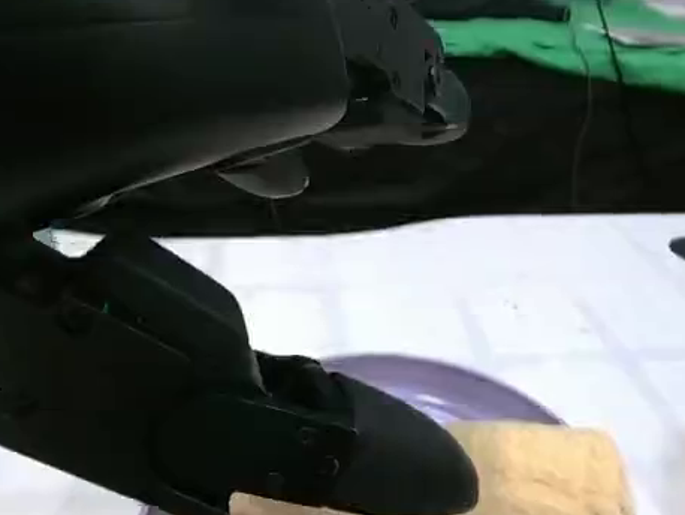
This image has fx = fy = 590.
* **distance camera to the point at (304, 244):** 50 centimeters
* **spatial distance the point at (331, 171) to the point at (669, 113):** 49 centimeters
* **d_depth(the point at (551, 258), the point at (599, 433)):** 25 centimeters
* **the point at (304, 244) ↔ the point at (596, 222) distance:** 27 centimeters
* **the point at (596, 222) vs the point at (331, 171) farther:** The point at (331, 171)
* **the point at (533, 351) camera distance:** 37 centimeters
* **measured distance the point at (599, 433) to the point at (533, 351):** 14 centimeters
